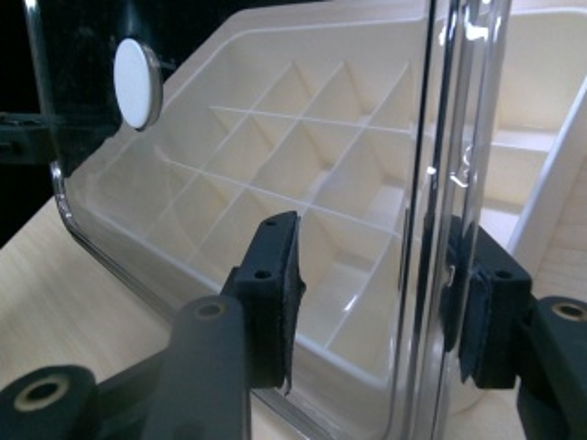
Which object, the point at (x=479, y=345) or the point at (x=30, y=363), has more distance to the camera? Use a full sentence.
Between the point at (x=479, y=345) and the point at (x=30, y=363), the one lying at greater depth is the point at (x=30, y=363).
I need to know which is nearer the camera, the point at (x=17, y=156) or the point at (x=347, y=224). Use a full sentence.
In this photo, of the point at (x=17, y=156) and the point at (x=347, y=224), the one closer to the camera is the point at (x=347, y=224).
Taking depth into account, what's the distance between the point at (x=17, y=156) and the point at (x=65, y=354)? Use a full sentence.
The distance of the point at (x=17, y=156) from the point at (x=65, y=354) is about 16.4 cm.
